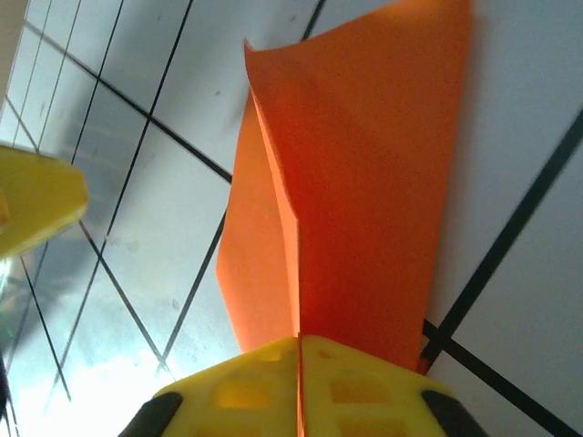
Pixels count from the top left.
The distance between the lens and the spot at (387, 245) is 110 mm.
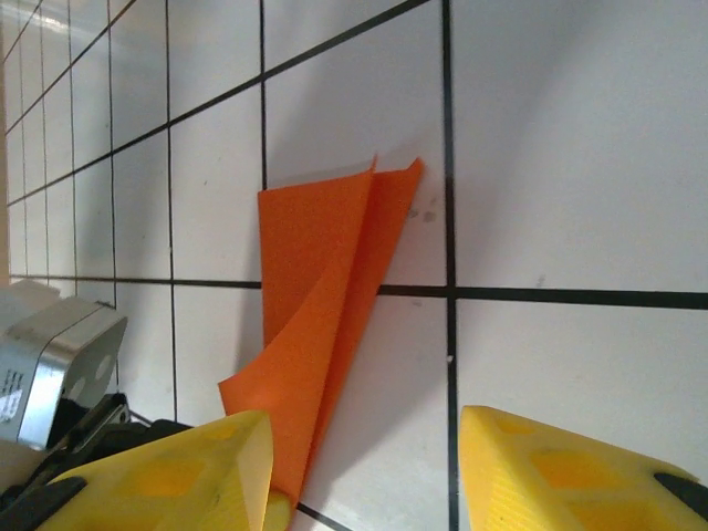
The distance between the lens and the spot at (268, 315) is 209 mm.
